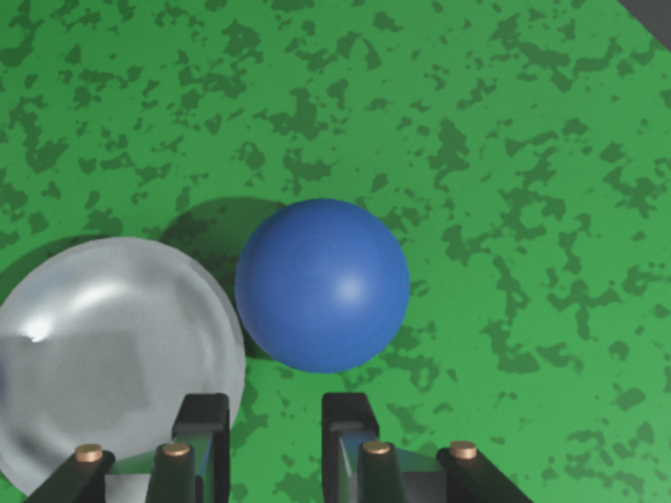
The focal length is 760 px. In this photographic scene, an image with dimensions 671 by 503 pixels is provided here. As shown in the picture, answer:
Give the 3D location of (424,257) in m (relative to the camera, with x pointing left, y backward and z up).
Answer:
(-0.032, -0.278, -0.002)

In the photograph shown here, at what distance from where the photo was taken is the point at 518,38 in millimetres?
303

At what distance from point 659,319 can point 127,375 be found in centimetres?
18.5

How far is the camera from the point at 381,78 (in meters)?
0.302

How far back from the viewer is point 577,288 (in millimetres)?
271

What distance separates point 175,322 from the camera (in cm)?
27.3

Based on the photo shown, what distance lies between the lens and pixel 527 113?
11.51 inches

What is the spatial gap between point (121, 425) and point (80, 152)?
11.3cm

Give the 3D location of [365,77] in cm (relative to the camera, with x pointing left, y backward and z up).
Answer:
(-1.1, -30.3, 6.9)

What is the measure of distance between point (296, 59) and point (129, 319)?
12.3cm

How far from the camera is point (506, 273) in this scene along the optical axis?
10.79 inches

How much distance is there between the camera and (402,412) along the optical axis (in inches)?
10.31

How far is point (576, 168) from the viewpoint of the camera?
284mm
